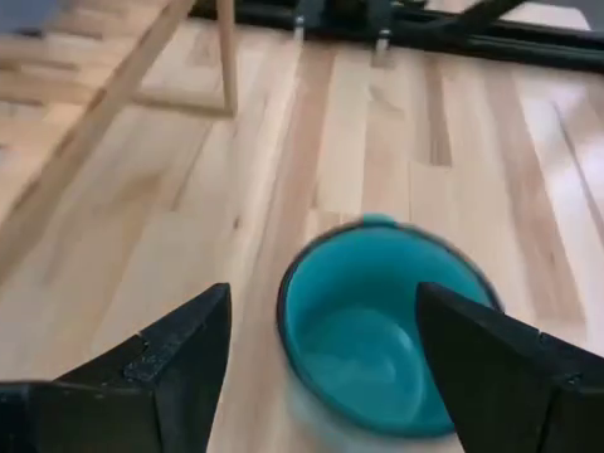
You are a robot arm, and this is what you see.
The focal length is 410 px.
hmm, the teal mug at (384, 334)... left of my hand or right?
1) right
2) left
1) right
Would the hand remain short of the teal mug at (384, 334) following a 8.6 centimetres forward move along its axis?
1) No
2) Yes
2) Yes
